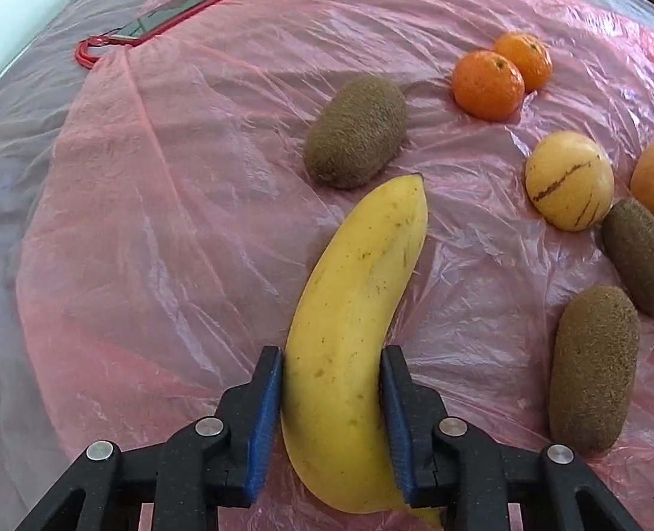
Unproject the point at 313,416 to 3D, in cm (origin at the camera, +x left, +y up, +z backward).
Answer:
(0.4, -4.1, -9.5)

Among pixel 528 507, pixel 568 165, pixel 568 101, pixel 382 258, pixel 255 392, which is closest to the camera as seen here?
pixel 528 507

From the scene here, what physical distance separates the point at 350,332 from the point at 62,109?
0.261 meters

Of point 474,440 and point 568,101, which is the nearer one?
point 474,440

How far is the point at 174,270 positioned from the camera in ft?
0.457

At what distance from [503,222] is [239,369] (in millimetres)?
131

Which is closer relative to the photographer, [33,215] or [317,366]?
[317,366]

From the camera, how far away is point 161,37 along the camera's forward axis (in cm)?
24.0

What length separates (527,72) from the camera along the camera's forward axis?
7.64 inches

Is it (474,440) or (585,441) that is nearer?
(474,440)

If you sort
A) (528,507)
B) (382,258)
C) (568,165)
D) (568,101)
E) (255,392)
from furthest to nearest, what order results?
1. (568,101)
2. (568,165)
3. (382,258)
4. (255,392)
5. (528,507)

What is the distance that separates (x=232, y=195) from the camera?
157mm

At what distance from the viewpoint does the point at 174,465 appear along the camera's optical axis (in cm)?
6.2

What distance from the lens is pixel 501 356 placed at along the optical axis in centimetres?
13.1

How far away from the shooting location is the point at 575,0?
11.09 inches

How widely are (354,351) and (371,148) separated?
0.320 feet

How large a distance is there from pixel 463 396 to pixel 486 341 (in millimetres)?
24

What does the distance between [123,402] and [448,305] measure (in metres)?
0.130

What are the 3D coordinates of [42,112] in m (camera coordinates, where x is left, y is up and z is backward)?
(0.223, 0.119, -0.205)

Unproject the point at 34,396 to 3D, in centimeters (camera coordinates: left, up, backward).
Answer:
(12.6, -5.7, -11.4)

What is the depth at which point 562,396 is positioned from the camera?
0.110 metres

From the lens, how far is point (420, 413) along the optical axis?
82 mm

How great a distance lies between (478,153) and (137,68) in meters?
0.231
